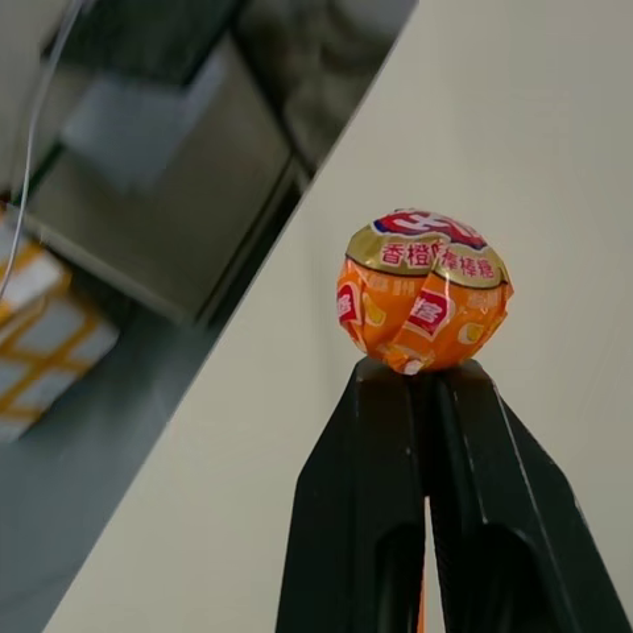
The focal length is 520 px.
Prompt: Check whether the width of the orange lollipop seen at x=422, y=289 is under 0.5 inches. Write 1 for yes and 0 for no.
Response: 0

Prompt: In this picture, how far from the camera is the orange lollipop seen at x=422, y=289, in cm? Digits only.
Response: 7.6

